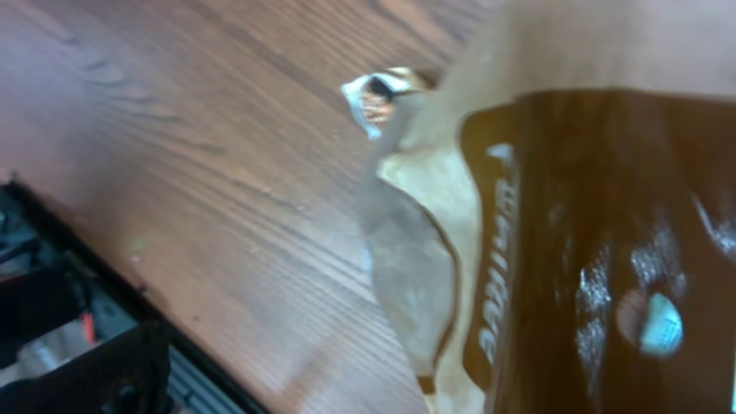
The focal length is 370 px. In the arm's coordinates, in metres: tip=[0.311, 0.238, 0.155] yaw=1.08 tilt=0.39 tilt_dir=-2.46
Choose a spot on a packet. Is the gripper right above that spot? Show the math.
Packet: pixel (573, 93)
Where the gripper would land: (454, 194)
Error right in the picture ~ 0.060 m
Error up in the picture ~ 0.063 m
Picture right, in the arm's axes = (cos(yaw), sin(yaw)) = (cos(1.08), sin(1.08)) = (0.471, 0.882)
Picture up, in the arm's axes = (-sin(yaw), cos(yaw)) = (-0.882, 0.471)
Move = error right * picture right + error up * picture up = 0.060 * (0.471, 0.882) + 0.063 * (-0.882, 0.471) = (-0.027, 0.083) m
New position = tip + move = (0.311, 0.238) + (-0.027, 0.083) = (0.284, 0.321) m
Distance to move = sqrt((-0.027)**2 + 0.083**2) = 0.087 m
Lined up (within 0.02 m)? 0.087 >= 0.02, so no
